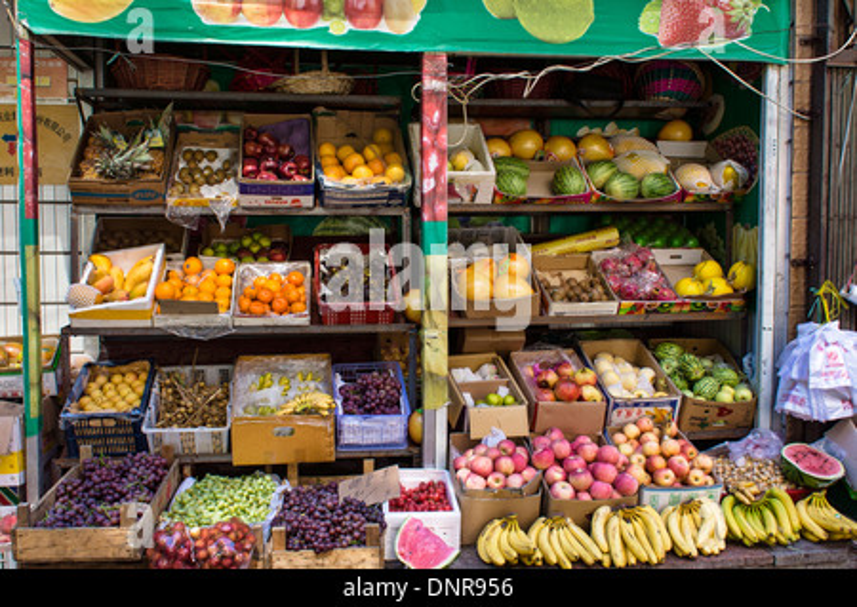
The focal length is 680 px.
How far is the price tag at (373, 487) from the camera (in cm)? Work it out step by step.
Edges: (339, 497), (400, 480)
Actual span ≈ 36.4 cm
Span in the image = √((400 - 339)² + (497 - 480)²) = 63 px
Distance = focal length · actual span / span in the image = 680 · 36.4 / 63 = 392.9 cm
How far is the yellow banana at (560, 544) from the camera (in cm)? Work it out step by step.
Edges: (553, 526), (565, 568)
Actual span ≈ 23.7 cm
Span in the image = √((565 - 553)² + (568 - 526)²) = 44 px
Distance = focal length · actual span / span in the image = 680 · 23.7 / 44 = 366.3 cm
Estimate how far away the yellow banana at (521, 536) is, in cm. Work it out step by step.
Edges: (509, 517), (532, 554)
Actual span ≈ 23.5 cm
Span in the image = √((532 - 509)² + (554 - 517)²) = 44 px
Distance = focal length · actual span / span in the image = 680 · 23.5 / 44 = 363.2 cm
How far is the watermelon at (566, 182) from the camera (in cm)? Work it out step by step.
Edges: (550, 184), (588, 184)
Actual span ≈ 26.3 cm
Span in the image = 588 - 550 = 38 px
Distance = focal length · actual span / span in the image = 680 · 26.3 / 38 = 470.6 cm
